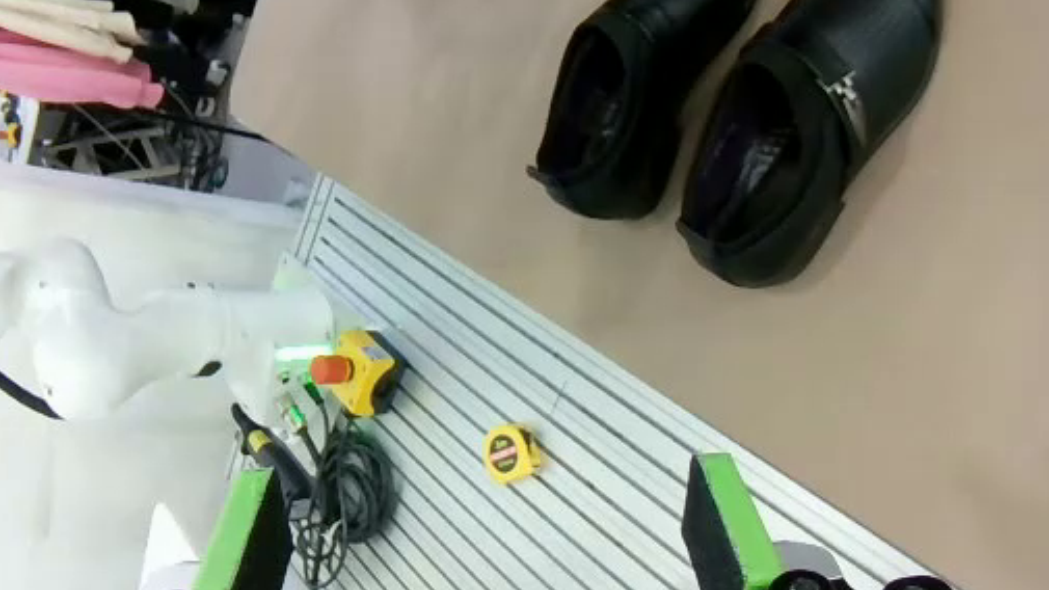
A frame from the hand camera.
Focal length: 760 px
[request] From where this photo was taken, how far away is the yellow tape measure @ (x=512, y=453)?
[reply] The depth is 29.7 inches.
